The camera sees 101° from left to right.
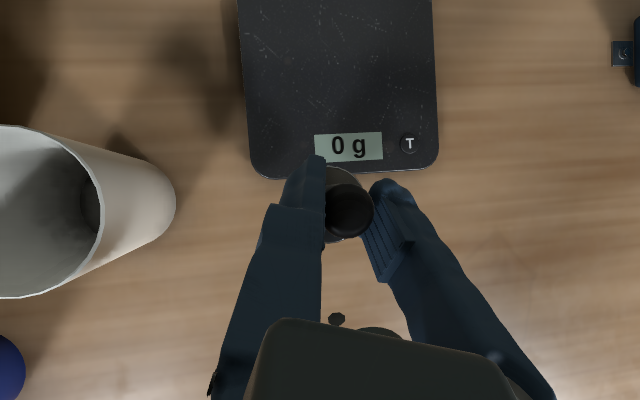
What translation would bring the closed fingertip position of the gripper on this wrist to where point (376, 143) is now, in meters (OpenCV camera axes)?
(0.050, -0.040, 0.084)

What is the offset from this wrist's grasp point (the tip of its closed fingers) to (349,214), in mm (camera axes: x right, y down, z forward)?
(13, 16, -32)

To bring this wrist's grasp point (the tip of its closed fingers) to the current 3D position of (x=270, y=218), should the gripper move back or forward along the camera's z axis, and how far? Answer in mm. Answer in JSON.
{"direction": "back", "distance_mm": 64}

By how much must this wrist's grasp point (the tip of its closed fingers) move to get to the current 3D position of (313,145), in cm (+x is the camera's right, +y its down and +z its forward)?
(-0.5, -3.7, 7.7)

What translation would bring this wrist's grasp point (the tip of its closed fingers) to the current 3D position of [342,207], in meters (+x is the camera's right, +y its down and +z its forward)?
(0.010, 0.013, -0.033)

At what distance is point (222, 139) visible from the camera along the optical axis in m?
0.23

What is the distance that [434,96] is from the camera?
0.790ft

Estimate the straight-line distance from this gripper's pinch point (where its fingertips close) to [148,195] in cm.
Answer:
12.1

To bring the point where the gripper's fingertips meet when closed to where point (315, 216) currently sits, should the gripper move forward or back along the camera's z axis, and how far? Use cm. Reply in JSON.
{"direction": "back", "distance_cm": 5.7}

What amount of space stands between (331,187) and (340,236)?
0.02m

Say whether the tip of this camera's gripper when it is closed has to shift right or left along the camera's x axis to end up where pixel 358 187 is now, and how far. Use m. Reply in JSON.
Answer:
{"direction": "right", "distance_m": 0.018}

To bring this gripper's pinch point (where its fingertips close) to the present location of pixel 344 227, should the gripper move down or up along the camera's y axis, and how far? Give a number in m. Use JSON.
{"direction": "down", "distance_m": 0.022}

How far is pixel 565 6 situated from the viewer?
0.28 m

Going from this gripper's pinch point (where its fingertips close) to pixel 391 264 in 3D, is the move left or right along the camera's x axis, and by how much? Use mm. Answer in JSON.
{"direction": "right", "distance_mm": 31}

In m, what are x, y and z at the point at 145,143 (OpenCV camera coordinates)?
(-0.148, -0.048, 0.227)

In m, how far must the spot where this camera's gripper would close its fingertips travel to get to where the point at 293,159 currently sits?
0.08

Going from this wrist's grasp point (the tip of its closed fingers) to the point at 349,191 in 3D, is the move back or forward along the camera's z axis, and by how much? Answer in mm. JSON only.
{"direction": "back", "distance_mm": 32}

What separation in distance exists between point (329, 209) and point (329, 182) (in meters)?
0.06

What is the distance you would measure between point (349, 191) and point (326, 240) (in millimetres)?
65

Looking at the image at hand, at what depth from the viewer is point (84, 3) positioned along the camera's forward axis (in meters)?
0.22
